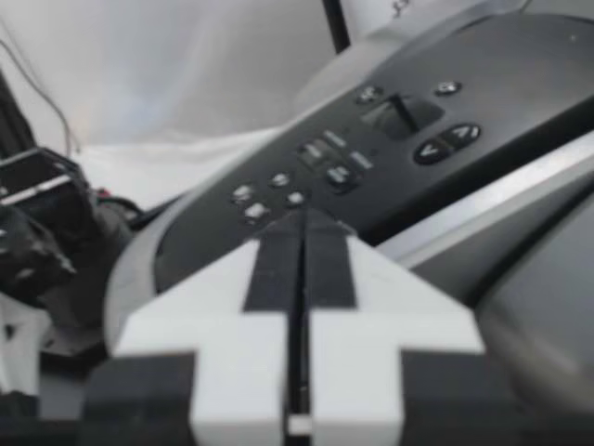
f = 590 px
Can you estimate how far pixel <87, 221> is from pixel <231, 271> (cm)? Reply in plain English.
I'd say 54.9 centimetres.
What's the depth of pixel <87, 221> in this frame (cm)? Reply in plain English.
Close to 59.7 centimetres.
How far away from the viewer does pixel <231, 271> sit (cm)? Reply in plain English.
Pixel <231, 271> sits about 8.6 centimetres away.
Can you tell if pixel <172, 88> is more than 42 centimetres away from the camera?
Yes
Pixel <199, 18> is how far from the camera (cm)? Reply in plain English.
82.0 centimetres, roughly.
Depth estimate for pixel <157, 194>, please. I need it in cm. Reply in plain English.
85.3 centimetres.
